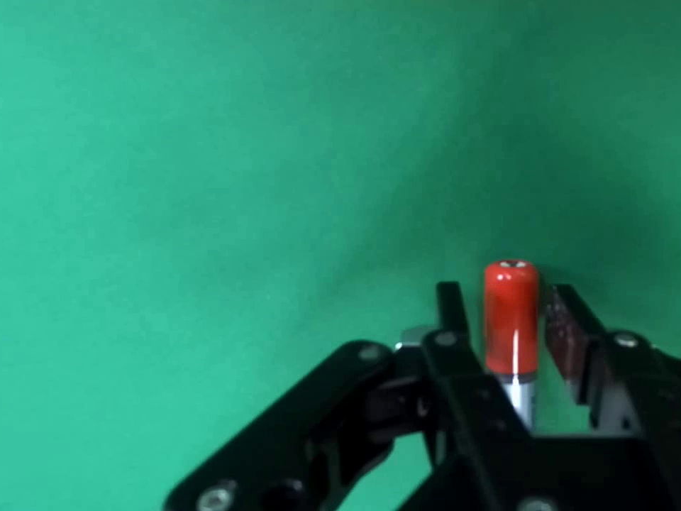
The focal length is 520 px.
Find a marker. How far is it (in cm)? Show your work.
Location: (511, 320)
Opposite edges: (485, 344), (537, 345)
Span in the image = √((537 − 485)² + (345 − 344)²) = 52 px
Physical span ≈ 1.7 cm
Distance = focal length × physical span / span in the image = 520 × 1.7 / 52 = 17.0 cm
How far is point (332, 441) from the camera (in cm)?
9.9
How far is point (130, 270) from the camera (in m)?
0.19
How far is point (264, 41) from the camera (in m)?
0.17
